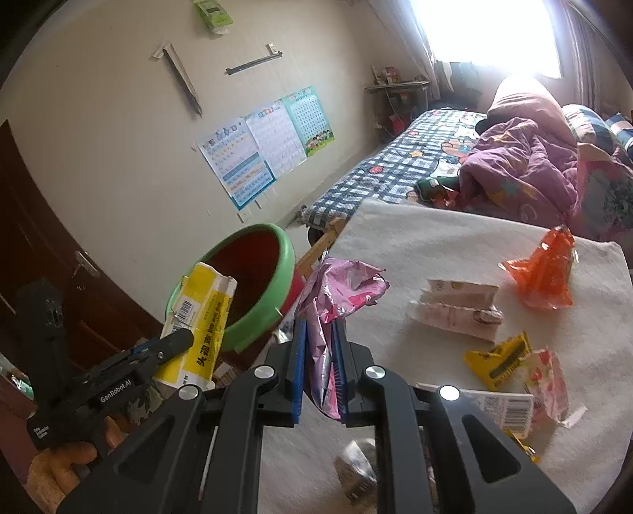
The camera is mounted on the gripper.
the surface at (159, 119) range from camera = 103.9 cm.
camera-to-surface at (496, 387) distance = 16.2 cm.
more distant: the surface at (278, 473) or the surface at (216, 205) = The surface at (216, 205).
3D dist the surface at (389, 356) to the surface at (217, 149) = 163.4 cm.
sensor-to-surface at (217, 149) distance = 139.8 cm.
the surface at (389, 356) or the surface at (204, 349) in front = The surface at (204, 349).
